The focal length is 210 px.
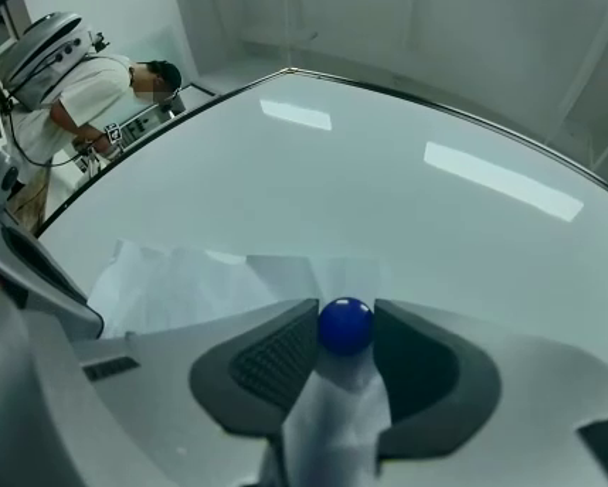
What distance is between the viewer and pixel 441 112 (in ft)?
0.614

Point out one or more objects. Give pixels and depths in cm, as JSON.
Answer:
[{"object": "round blue magnet", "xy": [347, 323], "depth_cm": 10.6}]

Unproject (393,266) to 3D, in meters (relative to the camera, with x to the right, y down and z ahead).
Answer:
(0.055, 0.016, 0.127)

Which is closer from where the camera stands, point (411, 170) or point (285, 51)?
point (411, 170)

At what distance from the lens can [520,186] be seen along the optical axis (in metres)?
0.125

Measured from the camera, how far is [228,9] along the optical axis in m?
1.413

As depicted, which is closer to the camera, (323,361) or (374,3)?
(323,361)

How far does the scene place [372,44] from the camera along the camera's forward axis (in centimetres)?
135.2

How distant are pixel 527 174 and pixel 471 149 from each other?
0.063 m

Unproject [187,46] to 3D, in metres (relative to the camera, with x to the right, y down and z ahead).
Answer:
(-1.285, -1.845, 1.486)

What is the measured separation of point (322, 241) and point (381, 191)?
6.1 cm

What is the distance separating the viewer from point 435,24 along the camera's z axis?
2.798 feet

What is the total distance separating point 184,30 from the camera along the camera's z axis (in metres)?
1.332

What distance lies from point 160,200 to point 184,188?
2.8 cm

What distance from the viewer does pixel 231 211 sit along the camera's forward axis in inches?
6.83

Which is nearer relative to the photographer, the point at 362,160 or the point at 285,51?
the point at 362,160

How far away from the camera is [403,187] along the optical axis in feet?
0.498

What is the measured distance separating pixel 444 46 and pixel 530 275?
6.381 ft
